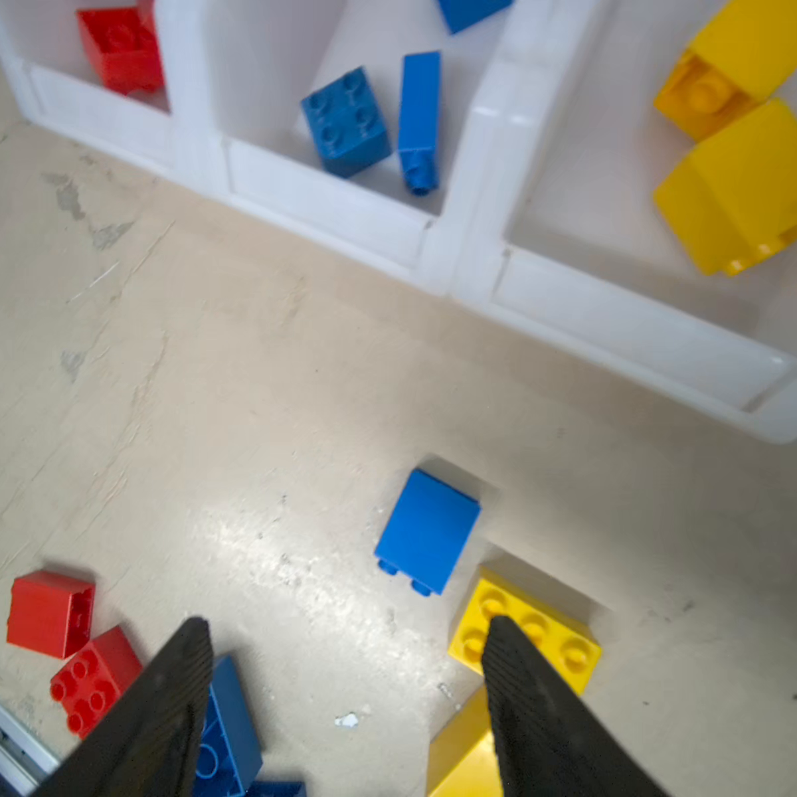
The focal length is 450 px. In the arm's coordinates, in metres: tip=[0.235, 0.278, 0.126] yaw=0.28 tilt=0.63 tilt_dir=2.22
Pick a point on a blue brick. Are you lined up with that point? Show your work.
Blue brick: pixel (419, 97)
Going straight down, the gripper lands at: (402, 548)
Gap right in the picture ~ 0.012 m
Gap up in the picture ~ 0.171 m
Picture right, in the arm's axes = (cos(yaw), sin(yaw)) = (cos(0.28), sin(0.28)) = (0.961, 0.276)
Picture up, in the arm's axes = (-sin(yaw), cos(yaw)) = (-0.276, 0.961)
Move = gap right * picture right + gap up * picture up = 0.012 * (0.961, 0.276) + 0.171 * (-0.276, 0.961) = (-0.036, 0.168) m
Goal = tip + move = (0.235, 0.278) + (-0.036, 0.168) = (0.199, 0.446) m
Distance to move = sqrt((-0.036)**2 + 0.168**2) = 0.172 m
Lined up (within 0.02 m)? 0.172 >= 0.02, so no
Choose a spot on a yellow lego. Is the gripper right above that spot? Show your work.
Yellow lego: pixel (756, 186)
Going straight down, the gripper lands at: (402, 548)
Gap right in the picture ~ 0.123 m
Gap up in the picture ~ 0.120 m
Picture right, in the arm's axes = (cos(yaw), sin(yaw)) = (cos(0.28), sin(0.28)) = (0.961, 0.276)
Picture up, in the arm's axes = (-sin(yaw), cos(yaw)) = (-0.276, 0.961)
Move = gap right * picture right + gap up * picture up = 0.123 * (0.961, 0.276) + 0.120 * (-0.276, 0.961) = (0.085, 0.149) m
Goal = tip + move = (0.235, 0.278) + (0.085, 0.149) = (0.320, 0.427) m
Distance to move = sqrt(0.085**2 + 0.149**2) = 0.172 m
Lined up (within 0.02 m)? 0.172 >= 0.02, so no
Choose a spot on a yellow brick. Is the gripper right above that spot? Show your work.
Yellow brick: pixel (561, 637)
Going straight down, the gripper lands at: (402, 548)
Gap right in the picture ~ 0.060 m
Gap up in the picture ~ -0.028 m
Picture right, in the arm's axes = (cos(yaw), sin(yaw)) = (cos(0.28), sin(0.28)) = (0.961, 0.276)
Picture up, in the arm's axes = (-sin(yaw), cos(yaw)) = (-0.276, 0.961)
Move = gap right * picture right + gap up * picture up = 0.060 * (0.961, 0.276) + (-0.028) * (-0.276, 0.961) = (0.065, -0.010) m
Goal = tip + move = (0.235, 0.278) + (0.065, -0.010) = (0.300, 0.268) m
Distance to move = sqrt(0.065**2 + (-0.010)**2) = 0.066 m
Lined up (within 0.02 m)? 0.066 >= 0.02, so no
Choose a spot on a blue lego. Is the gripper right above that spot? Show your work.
Blue lego: pixel (432, 519)
Going straight down, the gripper lands at: (402, 548)
Gap right in the picture ~ 0.013 m
Gap up in the picture ~ 0.011 m
Picture right, in the arm's axes = (cos(yaw), sin(yaw)) = (cos(0.28), sin(0.28)) = (0.961, 0.276)
Picture up, in the arm's axes = (-sin(yaw), cos(yaw)) = (-0.276, 0.961)
Move = gap right * picture right + gap up * picture up = 0.013 * (0.961, 0.276) + 0.011 * (-0.276, 0.961) = (0.009, 0.014) m
Goal = tip + move = (0.235, 0.278) + (0.009, 0.014) = (0.244, 0.292) m
Distance to move = sqrt(0.009**2 + 0.014**2) = 0.017 m
Lined up (within 0.02 m)? 0.017 < 0.02, so yes
